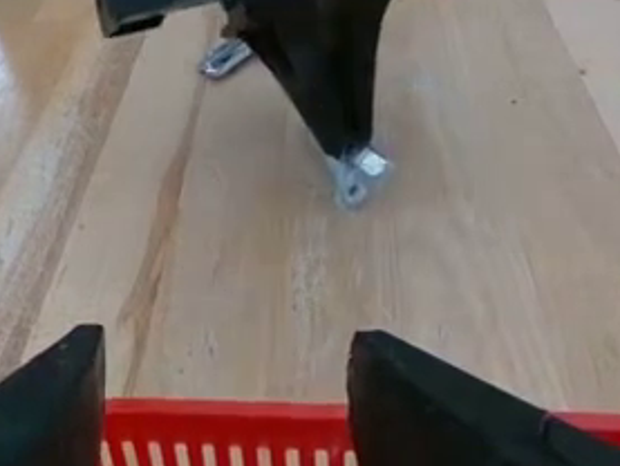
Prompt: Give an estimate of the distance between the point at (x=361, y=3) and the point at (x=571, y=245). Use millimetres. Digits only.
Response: 122

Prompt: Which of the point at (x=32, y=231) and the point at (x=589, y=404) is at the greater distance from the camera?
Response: point at (x=32, y=231)

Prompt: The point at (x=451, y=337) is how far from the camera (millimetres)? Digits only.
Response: 264

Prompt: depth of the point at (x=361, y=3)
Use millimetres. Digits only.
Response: 300

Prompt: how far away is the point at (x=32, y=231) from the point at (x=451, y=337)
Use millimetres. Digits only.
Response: 185

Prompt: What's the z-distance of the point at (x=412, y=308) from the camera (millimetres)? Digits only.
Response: 275

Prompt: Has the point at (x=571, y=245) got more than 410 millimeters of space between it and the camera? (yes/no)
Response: no

